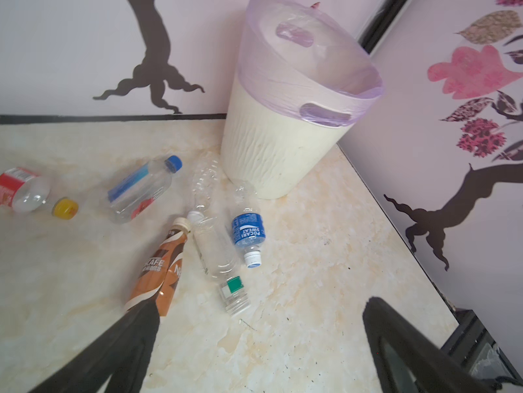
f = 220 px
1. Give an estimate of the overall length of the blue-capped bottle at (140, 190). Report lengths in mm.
153
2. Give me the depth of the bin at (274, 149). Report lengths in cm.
40.1
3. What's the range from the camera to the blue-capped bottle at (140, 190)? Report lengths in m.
0.396
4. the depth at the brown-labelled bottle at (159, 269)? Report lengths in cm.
33.1
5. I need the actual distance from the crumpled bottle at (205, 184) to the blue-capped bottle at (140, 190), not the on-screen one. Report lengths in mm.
143
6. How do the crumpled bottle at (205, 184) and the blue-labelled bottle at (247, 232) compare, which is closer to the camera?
blue-labelled bottle
